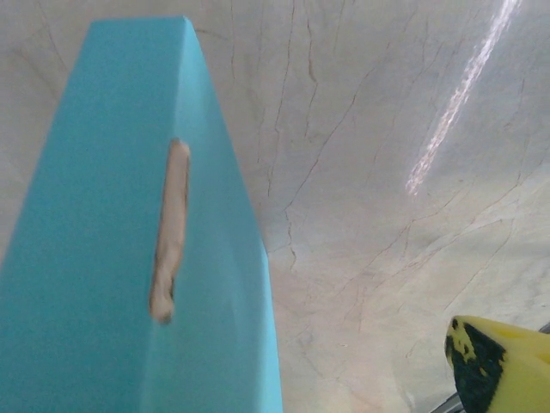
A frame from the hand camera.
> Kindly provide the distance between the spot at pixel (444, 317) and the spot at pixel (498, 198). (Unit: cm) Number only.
14.4
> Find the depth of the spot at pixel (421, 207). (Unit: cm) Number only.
21.9
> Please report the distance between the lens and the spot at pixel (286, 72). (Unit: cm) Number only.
16.7
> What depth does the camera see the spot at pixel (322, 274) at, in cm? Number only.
27.7
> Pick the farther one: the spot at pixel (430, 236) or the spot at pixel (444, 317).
spot at pixel (444, 317)
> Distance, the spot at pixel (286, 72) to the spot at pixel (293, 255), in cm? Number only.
14.2
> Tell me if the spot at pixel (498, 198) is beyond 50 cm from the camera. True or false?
False.
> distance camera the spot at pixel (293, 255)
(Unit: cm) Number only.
26.3
